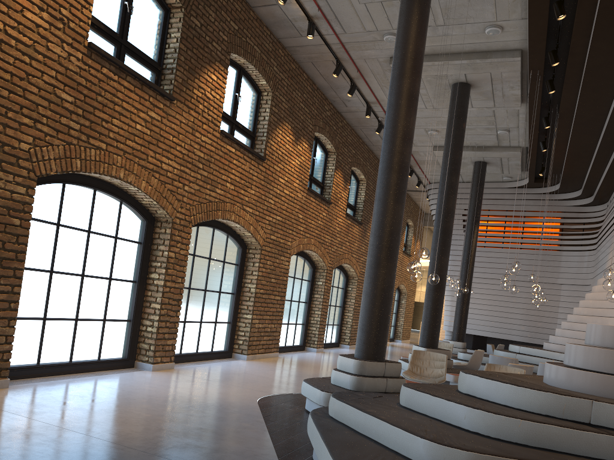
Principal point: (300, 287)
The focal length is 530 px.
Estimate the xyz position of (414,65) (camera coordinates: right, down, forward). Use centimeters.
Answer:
(137, -267, 637)

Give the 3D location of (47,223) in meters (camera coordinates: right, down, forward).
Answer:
(-2.96, -0.74, 6.17)

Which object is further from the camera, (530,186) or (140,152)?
(530,186)

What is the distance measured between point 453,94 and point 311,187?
3.92 m

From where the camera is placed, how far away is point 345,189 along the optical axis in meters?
14.5

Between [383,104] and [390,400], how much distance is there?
9.57m

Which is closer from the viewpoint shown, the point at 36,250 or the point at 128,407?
the point at 128,407

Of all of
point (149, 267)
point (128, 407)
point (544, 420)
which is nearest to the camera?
point (544, 420)

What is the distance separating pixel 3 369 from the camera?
546cm

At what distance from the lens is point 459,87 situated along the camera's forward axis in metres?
10.5

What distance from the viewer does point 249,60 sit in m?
9.15

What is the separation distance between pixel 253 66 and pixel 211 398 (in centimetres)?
603

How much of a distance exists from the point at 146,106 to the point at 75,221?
1.78 m

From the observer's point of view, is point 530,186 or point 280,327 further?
point 530,186

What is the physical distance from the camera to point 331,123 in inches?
509

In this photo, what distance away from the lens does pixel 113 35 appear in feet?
21.6

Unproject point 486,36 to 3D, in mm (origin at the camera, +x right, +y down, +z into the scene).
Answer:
(3142, -4239, 8943)

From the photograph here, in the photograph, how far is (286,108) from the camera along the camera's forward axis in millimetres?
10670

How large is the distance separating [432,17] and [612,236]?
7.41 metres

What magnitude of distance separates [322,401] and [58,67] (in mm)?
4581

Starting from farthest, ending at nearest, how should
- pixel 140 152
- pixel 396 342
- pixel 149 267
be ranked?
pixel 396 342 > pixel 149 267 > pixel 140 152

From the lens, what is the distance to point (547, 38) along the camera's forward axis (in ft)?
28.3

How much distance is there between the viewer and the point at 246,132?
9788 mm
